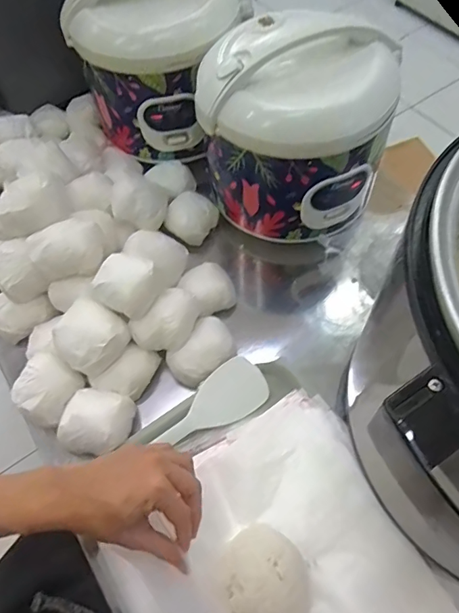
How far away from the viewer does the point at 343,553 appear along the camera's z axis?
0.49 meters

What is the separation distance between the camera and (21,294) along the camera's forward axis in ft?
1.98

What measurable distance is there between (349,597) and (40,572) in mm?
344

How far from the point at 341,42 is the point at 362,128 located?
0.12 m

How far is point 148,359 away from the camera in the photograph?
592 mm

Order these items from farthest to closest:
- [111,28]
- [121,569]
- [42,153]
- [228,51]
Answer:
[42,153]
[111,28]
[228,51]
[121,569]

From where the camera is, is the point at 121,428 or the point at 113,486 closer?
the point at 113,486

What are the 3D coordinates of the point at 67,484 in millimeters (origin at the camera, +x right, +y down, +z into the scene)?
(-136, 150, 392)

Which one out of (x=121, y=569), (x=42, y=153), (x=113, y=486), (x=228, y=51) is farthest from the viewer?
(x=42, y=153)

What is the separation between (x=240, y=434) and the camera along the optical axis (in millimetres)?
548

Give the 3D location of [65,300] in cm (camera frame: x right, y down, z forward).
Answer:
(-21.1, -0.8, 59.5)

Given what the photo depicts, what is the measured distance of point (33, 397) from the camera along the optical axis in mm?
541

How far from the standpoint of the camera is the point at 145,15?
63.1cm

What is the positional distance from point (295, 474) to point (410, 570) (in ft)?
0.47

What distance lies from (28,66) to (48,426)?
779 mm

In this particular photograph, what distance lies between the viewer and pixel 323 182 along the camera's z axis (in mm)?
562

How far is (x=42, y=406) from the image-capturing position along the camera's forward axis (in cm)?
54.5

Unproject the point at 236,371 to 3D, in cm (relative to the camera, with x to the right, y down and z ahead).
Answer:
(0.9, 8.2, 57.9)

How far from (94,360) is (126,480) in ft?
0.59

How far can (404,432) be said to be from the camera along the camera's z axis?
0.824 ft

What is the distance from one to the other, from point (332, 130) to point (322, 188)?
0.266 feet

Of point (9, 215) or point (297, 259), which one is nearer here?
point (9, 215)

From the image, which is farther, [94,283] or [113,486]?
[94,283]
